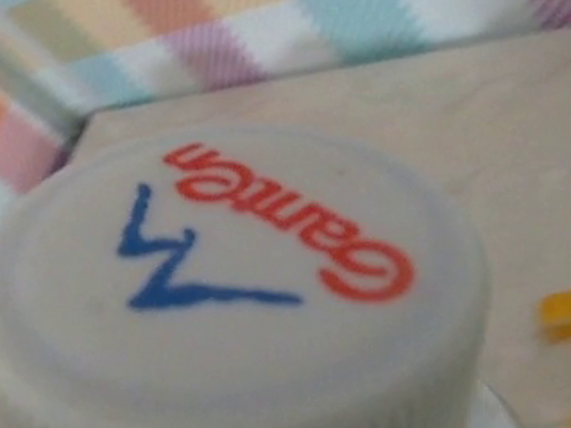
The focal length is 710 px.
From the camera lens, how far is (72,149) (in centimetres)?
92.7

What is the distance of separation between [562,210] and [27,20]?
58.6 cm

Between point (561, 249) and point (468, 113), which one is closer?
point (561, 249)

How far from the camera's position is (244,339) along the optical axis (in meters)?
0.06

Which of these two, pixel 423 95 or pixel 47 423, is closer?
pixel 47 423

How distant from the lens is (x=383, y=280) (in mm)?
65

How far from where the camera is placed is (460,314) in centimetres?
6.3

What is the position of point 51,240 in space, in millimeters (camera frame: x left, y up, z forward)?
(24, -3, 70)

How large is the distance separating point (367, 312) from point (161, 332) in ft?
0.06

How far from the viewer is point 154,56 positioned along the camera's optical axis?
0.74 m

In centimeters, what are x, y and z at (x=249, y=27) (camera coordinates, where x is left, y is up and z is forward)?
(3.3, 16.5, 64.5)

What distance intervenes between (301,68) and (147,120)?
20.7 centimetres

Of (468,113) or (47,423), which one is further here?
(468,113)

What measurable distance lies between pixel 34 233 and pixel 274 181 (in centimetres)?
2.6

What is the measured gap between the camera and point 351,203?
74 millimetres

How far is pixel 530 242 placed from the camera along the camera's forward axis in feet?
1.43

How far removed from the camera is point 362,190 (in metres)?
0.08
